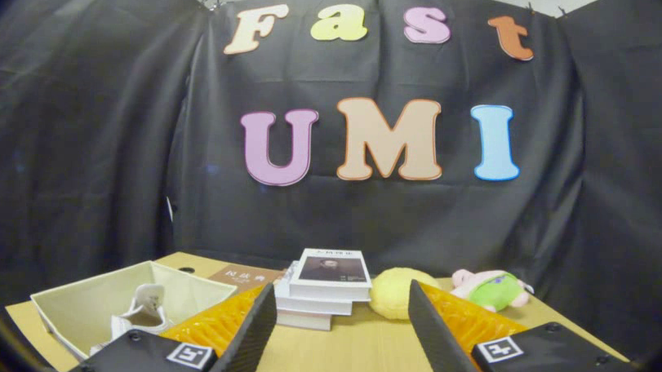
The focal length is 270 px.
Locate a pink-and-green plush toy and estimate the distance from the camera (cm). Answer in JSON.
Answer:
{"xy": [492, 288], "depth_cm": 43.6}

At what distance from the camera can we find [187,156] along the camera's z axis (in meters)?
0.98

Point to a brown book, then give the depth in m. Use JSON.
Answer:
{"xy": [245, 276], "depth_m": 0.612}

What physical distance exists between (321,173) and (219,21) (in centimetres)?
104.6

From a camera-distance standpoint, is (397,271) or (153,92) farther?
(153,92)

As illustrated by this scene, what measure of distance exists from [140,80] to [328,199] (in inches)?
37.02

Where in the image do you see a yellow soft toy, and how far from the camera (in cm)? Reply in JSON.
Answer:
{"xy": [394, 292], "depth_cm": 49.3}

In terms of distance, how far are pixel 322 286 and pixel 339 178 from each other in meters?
0.52

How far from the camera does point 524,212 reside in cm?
76.4

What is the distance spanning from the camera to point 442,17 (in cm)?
85.0

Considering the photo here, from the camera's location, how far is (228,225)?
38.77 inches

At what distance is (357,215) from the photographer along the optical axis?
3.004 ft

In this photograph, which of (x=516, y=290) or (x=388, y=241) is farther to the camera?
(x=388, y=241)

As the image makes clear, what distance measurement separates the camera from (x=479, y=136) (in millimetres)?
832

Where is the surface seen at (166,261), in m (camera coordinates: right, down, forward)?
(-0.535, 0.278, 0.715)

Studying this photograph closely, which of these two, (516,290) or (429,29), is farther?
(429,29)

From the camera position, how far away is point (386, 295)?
0.49 metres

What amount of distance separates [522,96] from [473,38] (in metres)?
0.34

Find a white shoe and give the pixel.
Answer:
(141, 312)

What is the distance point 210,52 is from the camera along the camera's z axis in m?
1.00

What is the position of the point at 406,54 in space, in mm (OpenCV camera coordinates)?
(284, -580, 880)
